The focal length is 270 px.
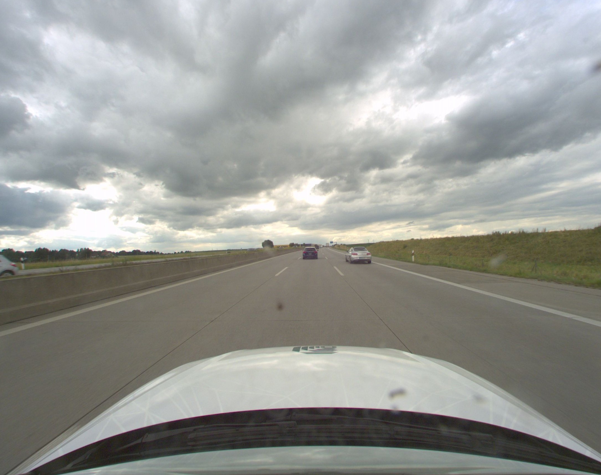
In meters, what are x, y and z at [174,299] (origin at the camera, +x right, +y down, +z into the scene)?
(-3.78, 1.83, 8.21)

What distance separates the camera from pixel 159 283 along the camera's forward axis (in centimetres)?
1142

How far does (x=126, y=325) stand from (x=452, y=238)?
7074 centimetres

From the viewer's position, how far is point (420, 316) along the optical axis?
5.57 m

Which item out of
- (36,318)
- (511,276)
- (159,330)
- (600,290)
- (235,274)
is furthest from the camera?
(235,274)

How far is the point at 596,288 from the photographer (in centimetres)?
877

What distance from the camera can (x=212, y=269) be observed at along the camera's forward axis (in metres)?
17.2

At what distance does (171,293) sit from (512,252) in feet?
148

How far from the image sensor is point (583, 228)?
108 feet

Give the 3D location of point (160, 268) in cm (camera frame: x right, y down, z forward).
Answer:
(-597, 132, 1180)

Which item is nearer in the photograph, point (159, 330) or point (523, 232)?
point (159, 330)

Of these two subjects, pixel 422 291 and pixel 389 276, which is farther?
pixel 389 276

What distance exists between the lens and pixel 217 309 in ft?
21.9

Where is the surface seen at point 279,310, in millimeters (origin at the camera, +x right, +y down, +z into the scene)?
(-492, 1715, 6397)

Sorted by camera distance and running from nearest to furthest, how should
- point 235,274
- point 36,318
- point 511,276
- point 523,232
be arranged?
point 36,318
point 511,276
point 235,274
point 523,232

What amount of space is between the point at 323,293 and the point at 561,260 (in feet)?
115

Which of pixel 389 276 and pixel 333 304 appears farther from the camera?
pixel 389 276

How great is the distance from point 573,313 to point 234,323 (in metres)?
7.23

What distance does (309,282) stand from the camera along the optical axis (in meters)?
11.4

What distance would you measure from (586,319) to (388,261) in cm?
1998

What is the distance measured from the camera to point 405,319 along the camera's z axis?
5375 millimetres

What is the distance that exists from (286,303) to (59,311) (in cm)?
562

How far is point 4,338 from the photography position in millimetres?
4858
